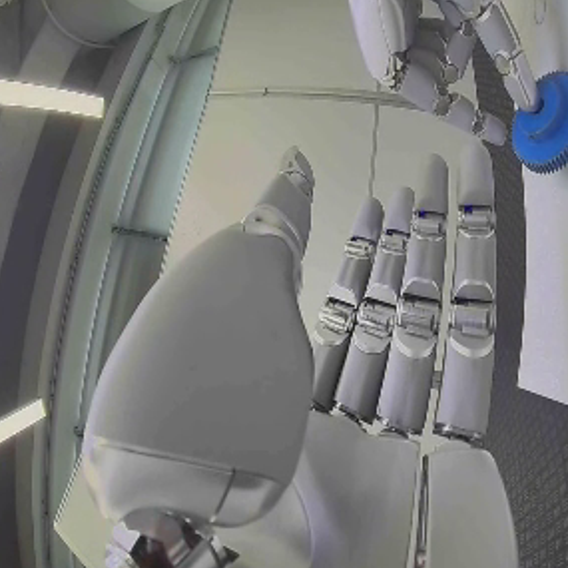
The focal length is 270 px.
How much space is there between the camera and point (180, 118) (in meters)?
1.66

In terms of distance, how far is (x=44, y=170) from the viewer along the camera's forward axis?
4.675 ft

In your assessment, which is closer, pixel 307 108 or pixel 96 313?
pixel 307 108

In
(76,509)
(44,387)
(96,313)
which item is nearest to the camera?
(76,509)

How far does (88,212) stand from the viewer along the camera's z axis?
151.4 cm

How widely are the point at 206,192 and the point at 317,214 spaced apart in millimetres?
529

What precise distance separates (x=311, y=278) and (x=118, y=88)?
1690mm

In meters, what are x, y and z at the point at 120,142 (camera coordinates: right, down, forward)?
(-1.161, -0.789, 1.590)

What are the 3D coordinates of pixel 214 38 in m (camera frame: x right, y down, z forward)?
(-0.517, -1.456, 1.633)

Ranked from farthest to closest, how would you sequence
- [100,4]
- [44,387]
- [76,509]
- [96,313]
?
[96,313] → [44,387] → [100,4] → [76,509]

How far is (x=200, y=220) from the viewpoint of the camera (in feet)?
3.83

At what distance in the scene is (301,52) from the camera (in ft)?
3.60

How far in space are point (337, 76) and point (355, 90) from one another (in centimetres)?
10.3

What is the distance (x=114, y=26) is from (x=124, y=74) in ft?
1.05

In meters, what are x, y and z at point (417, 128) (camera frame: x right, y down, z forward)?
(0.546, -0.495, 0.942)

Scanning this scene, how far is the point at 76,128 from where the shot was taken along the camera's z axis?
149.0 cm

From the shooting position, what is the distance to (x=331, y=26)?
1064 mm

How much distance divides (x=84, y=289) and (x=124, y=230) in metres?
0.45

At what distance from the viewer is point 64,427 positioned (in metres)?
1.51

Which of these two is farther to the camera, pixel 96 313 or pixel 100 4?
pixel 96 313

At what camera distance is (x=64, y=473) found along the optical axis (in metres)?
1.48

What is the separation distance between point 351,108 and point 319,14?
509mm
